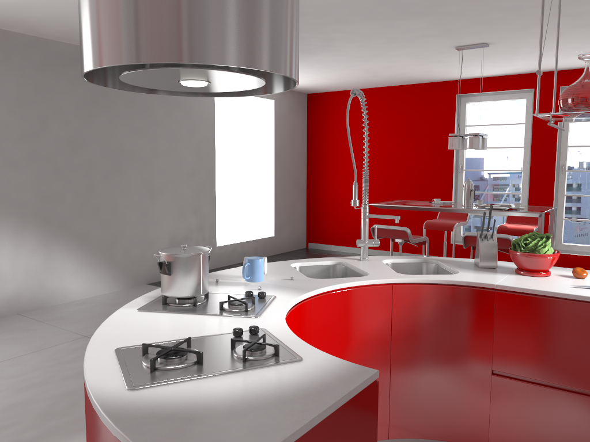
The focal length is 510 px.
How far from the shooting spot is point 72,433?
2675 millimetres

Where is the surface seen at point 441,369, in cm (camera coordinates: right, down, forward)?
(69, 70, 241)

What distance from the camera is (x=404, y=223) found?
7726mm

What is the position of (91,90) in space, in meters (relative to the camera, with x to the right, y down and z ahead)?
(-2.11, -1.36, 5.30)

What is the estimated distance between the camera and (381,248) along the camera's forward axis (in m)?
7.98

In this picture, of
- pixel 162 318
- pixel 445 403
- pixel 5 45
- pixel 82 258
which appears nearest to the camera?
pixel 162 318

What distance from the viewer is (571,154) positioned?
21.3 ft

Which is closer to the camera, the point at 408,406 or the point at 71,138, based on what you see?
the point at 408,406

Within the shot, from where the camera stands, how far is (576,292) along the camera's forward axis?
2.13 metres

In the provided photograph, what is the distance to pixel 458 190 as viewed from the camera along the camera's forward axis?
288 inches

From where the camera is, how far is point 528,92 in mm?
6694

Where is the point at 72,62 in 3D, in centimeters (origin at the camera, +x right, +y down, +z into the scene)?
(-222, -159, 510)

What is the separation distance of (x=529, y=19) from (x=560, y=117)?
229 cm

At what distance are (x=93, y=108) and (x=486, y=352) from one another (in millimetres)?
4583

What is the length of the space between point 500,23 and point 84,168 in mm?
4182

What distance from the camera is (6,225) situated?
4684 millimetres

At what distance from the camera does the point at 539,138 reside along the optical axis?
6565 millimetres

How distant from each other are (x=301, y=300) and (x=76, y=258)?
156 inches

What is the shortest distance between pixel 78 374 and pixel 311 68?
4443mm

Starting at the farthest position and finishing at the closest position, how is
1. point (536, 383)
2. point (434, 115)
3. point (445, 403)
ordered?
point (434, 115)
point (445, 403)
point (536, 383)

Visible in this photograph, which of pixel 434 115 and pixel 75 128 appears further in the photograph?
pixel 434 115

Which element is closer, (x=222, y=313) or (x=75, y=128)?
(x=222, y=313)

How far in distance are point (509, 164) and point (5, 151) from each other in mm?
5984
